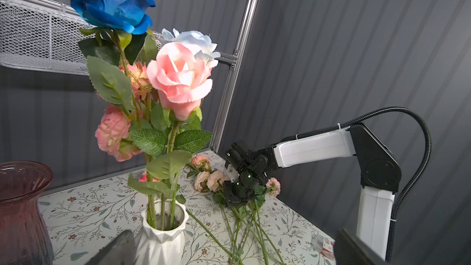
### Suppose the deep blue rose near x=110, y=1 gets bumped rightward in the photo. Does that move it toward the centre?
Yes.

### To stretch a string straight from the camera to one object, which needs the longer string, the deep blue rose near x=110, y=1 or the white vase?
The white vase.

### Would the white vase have to move rightward in the picture to reach its centre?
Yes.

### With the camera held level facing south, which way from centre lies the deep blue rose near x=110, y=1, west or east?
East.

